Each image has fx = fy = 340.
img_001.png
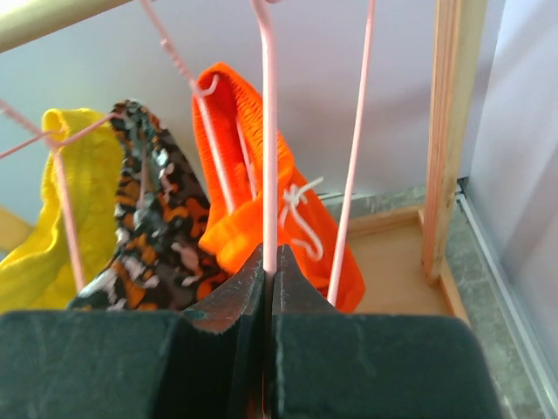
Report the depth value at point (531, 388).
47.7 centimetres

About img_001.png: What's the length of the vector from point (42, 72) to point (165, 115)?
18.1 centimetres

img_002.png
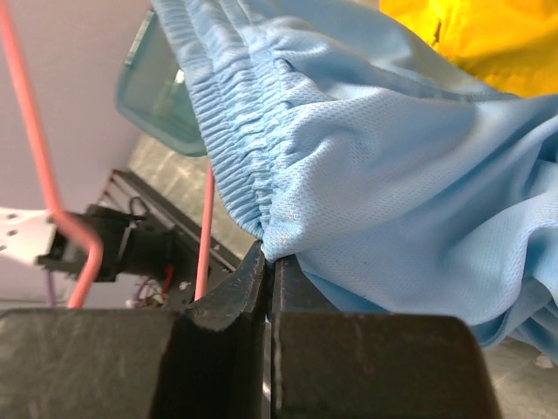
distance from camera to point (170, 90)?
62.2 centimetres

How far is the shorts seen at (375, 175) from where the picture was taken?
13.4 centimetres

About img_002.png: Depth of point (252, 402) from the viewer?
7.6 centimetres

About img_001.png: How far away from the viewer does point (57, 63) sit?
49.8 centimetres

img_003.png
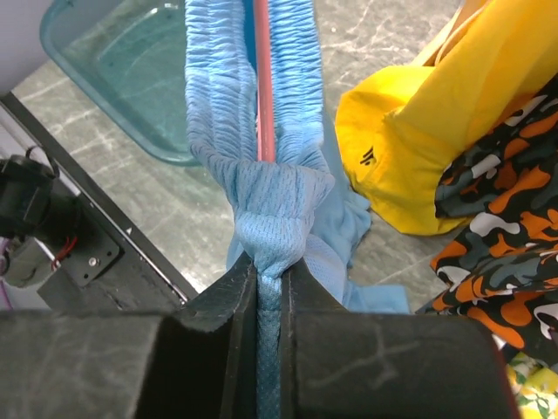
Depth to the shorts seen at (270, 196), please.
10.6 centimetres

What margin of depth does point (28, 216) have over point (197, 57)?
22.9 centimetres

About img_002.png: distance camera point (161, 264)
46.6 centimetres

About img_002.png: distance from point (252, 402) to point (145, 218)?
51.8 centimetres

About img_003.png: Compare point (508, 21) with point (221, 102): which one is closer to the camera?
Point (221, 102)

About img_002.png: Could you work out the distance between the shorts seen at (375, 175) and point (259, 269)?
6.0 centimetres

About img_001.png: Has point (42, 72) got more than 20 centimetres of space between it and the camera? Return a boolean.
True

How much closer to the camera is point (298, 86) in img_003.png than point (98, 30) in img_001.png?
32.8 centimetres

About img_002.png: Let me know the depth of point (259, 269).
10.7 centimetres

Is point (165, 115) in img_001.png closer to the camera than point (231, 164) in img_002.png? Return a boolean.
False

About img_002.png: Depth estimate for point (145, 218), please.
54.5 centimetres

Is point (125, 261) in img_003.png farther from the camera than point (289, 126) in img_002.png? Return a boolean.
True

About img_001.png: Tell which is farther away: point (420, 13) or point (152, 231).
Point (420, 13)

